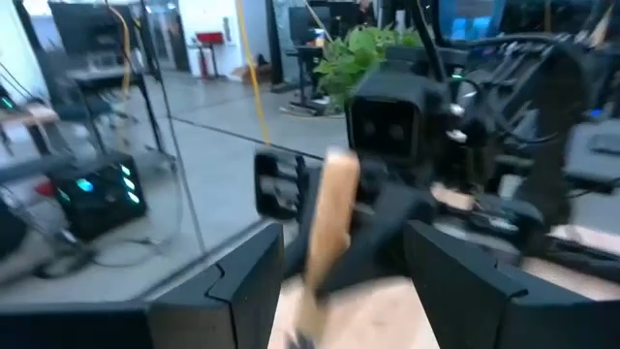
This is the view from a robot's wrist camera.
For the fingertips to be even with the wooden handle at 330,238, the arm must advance 0.04 meters.
